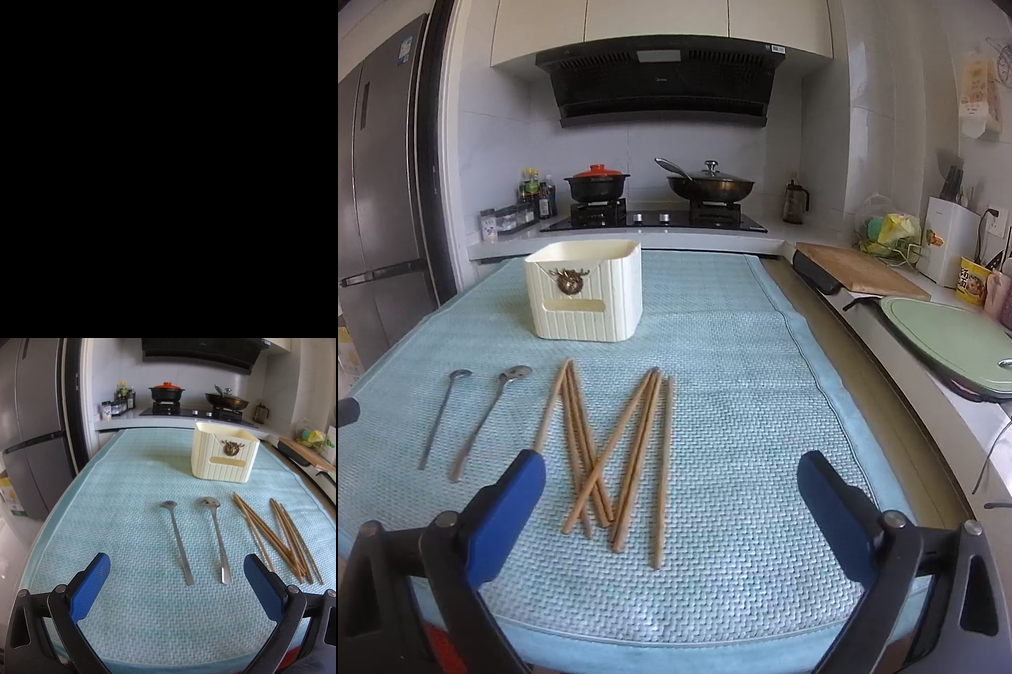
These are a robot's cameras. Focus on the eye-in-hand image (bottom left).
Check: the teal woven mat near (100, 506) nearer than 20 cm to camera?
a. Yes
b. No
b. No
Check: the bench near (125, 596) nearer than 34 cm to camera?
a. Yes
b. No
a. Yes
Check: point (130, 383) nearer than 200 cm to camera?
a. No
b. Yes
b. Yes
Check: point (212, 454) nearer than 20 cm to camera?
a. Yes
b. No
b. No
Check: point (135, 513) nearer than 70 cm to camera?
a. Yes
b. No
a. Yes
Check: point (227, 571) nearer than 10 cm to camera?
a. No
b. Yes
a. No
